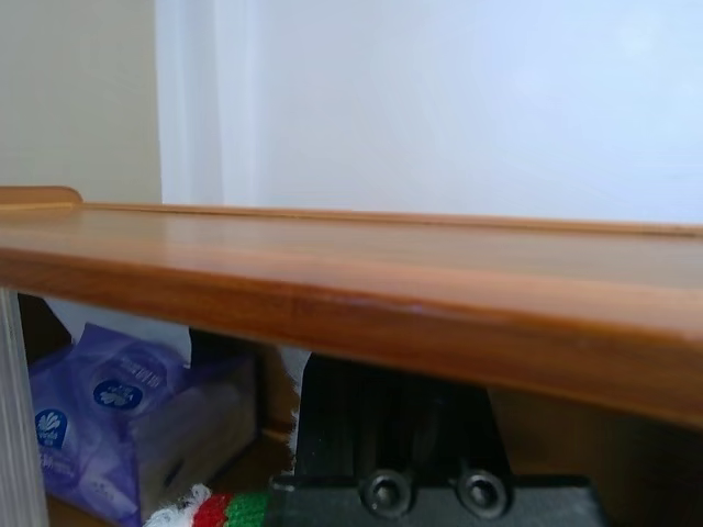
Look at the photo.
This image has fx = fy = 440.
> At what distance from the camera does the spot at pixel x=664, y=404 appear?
About 4.2 centimeters.
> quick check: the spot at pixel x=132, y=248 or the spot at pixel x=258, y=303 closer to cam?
The spot at pixel x=258, y=303.
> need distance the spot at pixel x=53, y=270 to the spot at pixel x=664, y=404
About 9.3 centimeters.
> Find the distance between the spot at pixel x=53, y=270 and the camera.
About 7.9 centimeters.
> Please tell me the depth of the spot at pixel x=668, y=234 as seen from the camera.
About 12.5 centimeters.
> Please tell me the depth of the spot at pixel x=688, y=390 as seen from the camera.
About 4.1 centimeters.
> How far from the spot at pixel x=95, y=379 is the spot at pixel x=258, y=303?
About 22.3 centimeters.
